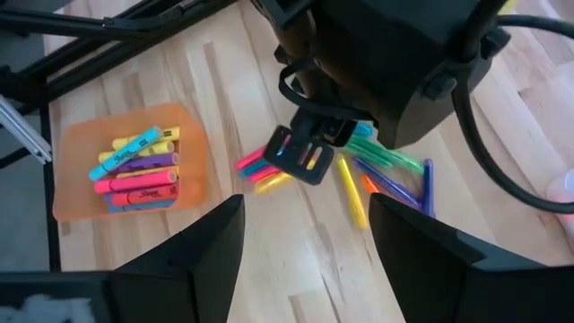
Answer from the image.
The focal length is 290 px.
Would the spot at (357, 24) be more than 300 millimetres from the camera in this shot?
no
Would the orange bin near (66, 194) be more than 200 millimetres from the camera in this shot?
yes
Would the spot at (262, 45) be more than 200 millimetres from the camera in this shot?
yes
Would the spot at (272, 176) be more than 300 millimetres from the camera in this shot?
yes
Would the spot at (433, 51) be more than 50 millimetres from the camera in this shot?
yes
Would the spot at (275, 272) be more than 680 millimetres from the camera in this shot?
no
